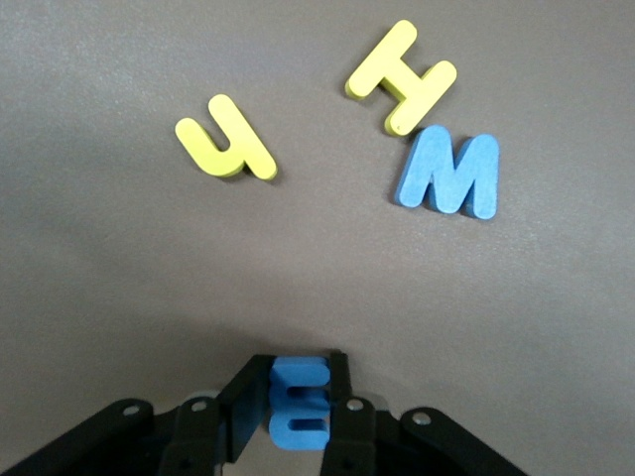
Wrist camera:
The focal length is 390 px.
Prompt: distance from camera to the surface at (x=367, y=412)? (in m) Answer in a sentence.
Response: It's roughly 0.115 meters from the lens.

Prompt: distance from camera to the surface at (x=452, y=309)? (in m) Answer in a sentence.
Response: It's roughly 0.157 meters from the lens.

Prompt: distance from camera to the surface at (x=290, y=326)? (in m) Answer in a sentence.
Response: It's roughly 0.152 meters from the lens.

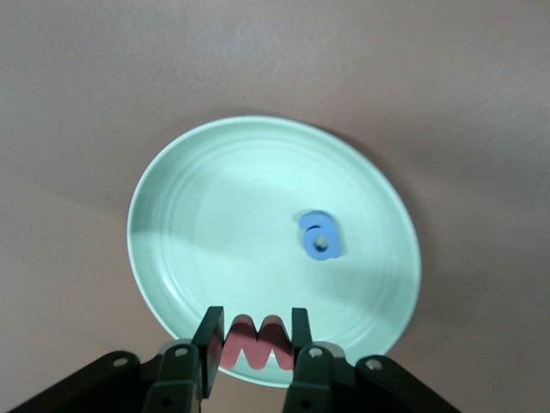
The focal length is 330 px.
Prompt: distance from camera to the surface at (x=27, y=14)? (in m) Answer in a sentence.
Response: It's roughly 0.230 meters from the lens.

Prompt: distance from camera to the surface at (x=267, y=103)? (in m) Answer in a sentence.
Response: It's roughly 0.213 meters from the lens.

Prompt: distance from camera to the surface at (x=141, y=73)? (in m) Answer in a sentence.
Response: It's roughly 0.225 meters from the lens.

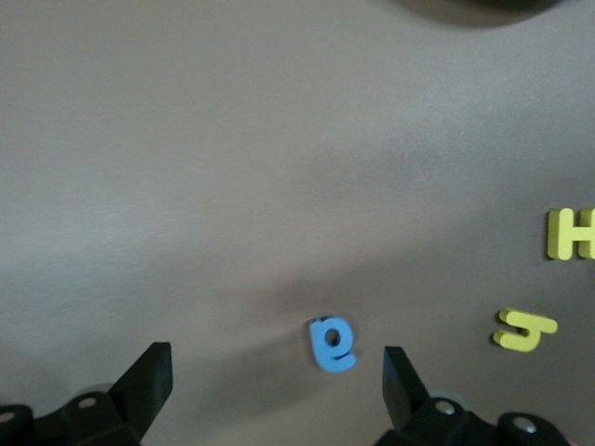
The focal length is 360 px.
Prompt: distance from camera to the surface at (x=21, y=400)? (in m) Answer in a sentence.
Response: It's roughly 0.213 meters from the lens.

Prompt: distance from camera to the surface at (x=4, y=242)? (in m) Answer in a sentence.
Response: It's roughly 0.206 meters from the lens.

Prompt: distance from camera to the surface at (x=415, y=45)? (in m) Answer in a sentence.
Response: It's roughly 0.211 meters from the lens.

